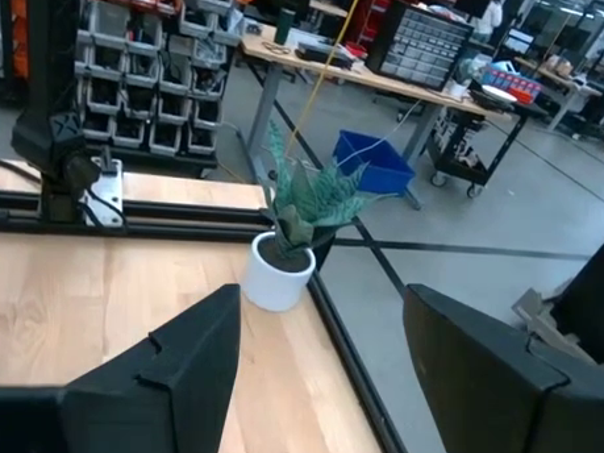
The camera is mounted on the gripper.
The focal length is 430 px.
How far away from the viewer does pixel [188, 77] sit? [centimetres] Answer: around 209.9 cm
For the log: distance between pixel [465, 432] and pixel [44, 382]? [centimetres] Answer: around 46.8 cm
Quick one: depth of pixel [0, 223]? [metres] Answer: around 0.551 m
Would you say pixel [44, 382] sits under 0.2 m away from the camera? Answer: no
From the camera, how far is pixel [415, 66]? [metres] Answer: around 2.510 m
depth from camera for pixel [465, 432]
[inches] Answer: around 3.1 in
